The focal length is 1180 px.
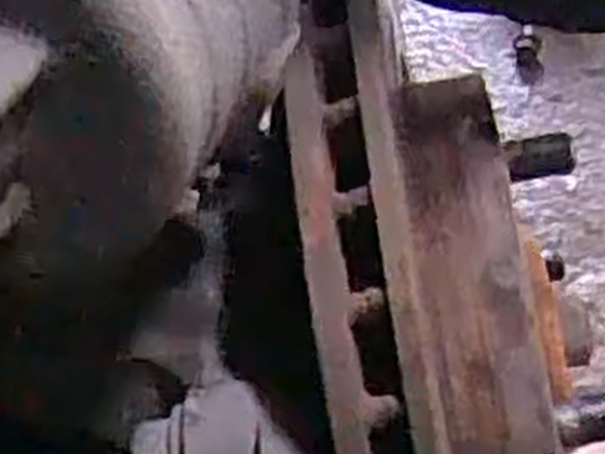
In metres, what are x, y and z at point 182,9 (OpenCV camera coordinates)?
(-0.017, -0.031, 0.171)

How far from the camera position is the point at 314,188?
0.689 feet

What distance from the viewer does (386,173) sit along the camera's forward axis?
8.16 inches

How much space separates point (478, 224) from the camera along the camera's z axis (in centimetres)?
25.7

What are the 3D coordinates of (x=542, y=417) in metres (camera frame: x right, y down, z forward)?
(0.051, 0.041, 0.247)

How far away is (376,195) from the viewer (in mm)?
207

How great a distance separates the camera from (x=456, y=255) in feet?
0.829

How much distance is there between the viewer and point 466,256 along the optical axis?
25.3 cm

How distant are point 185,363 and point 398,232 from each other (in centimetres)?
6.3

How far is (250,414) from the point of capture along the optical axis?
0.721 ft

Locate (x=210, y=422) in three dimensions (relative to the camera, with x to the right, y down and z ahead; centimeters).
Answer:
(-1.7, 3.6, 22.2)

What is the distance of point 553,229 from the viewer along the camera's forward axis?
661 millimetres

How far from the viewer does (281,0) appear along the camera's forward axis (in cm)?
19.6
